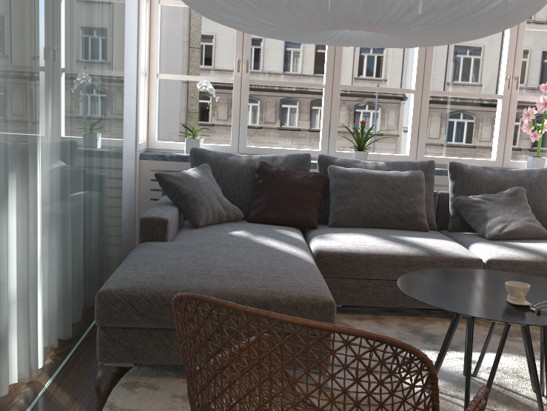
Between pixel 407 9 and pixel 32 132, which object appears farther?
pixel 32 132

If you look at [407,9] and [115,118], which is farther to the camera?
[115,118]

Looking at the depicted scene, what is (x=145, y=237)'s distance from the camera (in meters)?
3.51

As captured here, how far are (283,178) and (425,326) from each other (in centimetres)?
133

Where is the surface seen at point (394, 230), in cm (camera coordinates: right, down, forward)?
(78, 16, 420)

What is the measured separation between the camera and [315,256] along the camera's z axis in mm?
3612

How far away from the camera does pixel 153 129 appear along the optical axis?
4.98 meters

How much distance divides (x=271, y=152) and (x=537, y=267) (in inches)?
85.5

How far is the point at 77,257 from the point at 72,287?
15cm

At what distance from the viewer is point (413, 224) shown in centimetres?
423

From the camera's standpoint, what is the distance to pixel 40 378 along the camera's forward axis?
8.30 feet

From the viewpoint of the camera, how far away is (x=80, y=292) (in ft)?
10.2

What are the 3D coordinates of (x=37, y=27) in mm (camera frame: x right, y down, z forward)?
(-833, -628, 2347)

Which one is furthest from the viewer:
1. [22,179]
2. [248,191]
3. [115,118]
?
[248,191]

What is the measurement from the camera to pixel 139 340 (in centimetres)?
262

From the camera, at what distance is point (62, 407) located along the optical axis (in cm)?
244

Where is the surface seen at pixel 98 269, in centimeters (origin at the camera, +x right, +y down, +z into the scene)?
(-93, 34, 350)

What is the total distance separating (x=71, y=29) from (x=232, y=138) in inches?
90.4

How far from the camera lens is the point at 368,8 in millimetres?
2135

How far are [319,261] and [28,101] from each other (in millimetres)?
1843

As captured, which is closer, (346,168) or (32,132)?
(32,132)

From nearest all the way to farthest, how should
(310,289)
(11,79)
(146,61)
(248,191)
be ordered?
(11,79)
(310,289)
(248,191)
(146,61)

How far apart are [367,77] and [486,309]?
56828 mm
